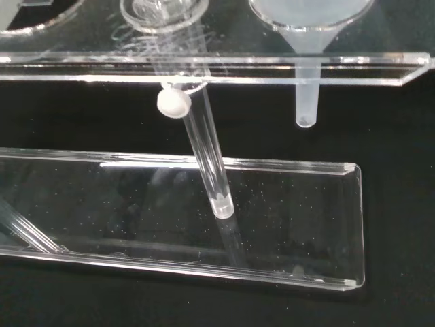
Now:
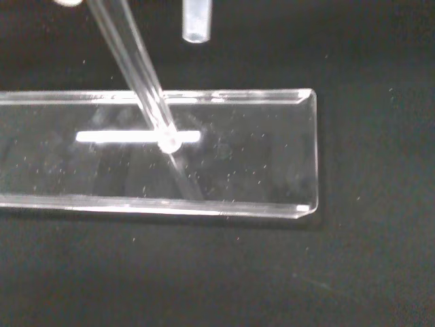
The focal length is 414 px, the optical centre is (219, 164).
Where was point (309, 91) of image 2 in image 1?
[354, 165]
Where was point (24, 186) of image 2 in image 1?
[88, 243]
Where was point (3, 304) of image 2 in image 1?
out of view
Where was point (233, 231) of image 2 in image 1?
[283, 300]
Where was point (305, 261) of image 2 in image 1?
out of view
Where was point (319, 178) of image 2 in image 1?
[364, 252]
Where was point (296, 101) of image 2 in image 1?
[341, 173]
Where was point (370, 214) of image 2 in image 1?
[414, 292]
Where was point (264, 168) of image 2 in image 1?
[312, 240]
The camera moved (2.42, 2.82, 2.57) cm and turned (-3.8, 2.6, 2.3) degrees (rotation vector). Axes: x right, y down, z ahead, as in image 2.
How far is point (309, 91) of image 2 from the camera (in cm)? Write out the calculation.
In image 1: (354, 165)
Lens distortion: small
With the camera's turn undone = (354, 165) rotated by (3.8, -2.6, -2.3) degrees = (333, 133)
Parallax in y = 133 - 91 = 42 px
Pixels from centre = 133 - 164 = -31 px
Depth = (focal length * move down - pixels from centre * move ahead) / parallax = (414 * 2.82 - (-31) * 2.57) / 42 = (1167.48 - (-79.67)) / 42 = 1247.15 / 42 = 29.7 cm
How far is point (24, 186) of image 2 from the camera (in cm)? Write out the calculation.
In image 1: (88, 243)
Lens distortion: small
With the camera's turn undone = (88, 243) rotated by (3.8, -2.6, -2.3) degrees = (71, 221)
Parallax in x = 71 - 24 = 47 px
Pixels from centre = 71 - 219 = -148 px
Depth = (focal length * move right - pixels from centre * move ahead) / parallax = (414 * 2.42 - (-148) * 2.57) / 47 = (1001.88 - (-380.36)) / 47 = 1382.24 / 47 = 29.4 cm
